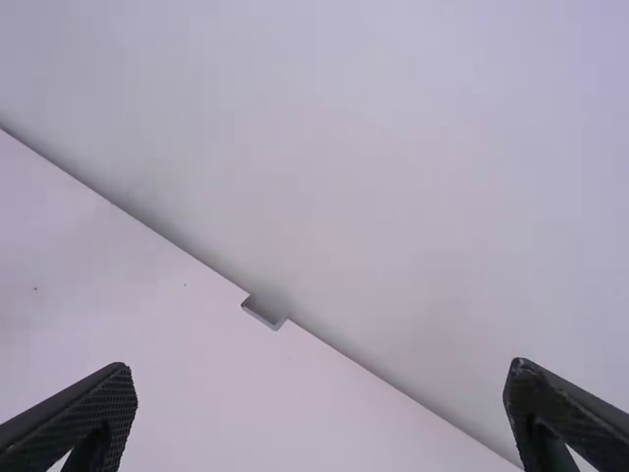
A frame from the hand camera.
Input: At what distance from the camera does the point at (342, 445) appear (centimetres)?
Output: 44.7
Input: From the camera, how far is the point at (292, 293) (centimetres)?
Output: 57.1
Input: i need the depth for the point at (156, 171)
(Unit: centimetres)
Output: 58.2
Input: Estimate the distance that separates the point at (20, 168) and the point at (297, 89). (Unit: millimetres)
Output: 482
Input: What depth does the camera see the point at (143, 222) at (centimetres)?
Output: 64.5
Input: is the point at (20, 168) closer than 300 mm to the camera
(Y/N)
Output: N
